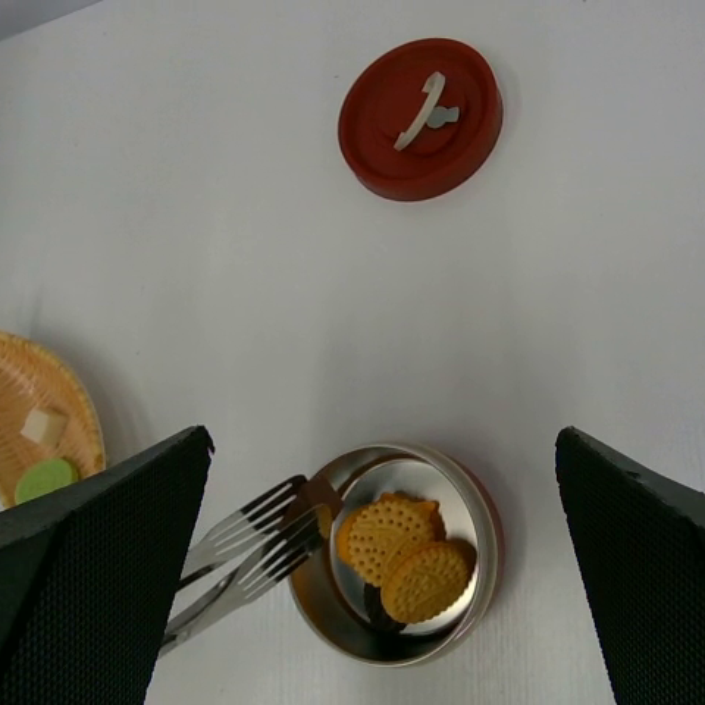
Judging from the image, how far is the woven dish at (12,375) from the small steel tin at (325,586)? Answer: The segment joining the woven dish at (12,375) and the small steel tin at (325,586) has a length of 0.339 m.
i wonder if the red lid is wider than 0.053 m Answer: Yes.
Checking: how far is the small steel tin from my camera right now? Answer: From where the picture was taken, the small steel tin is about 0.329 m away.
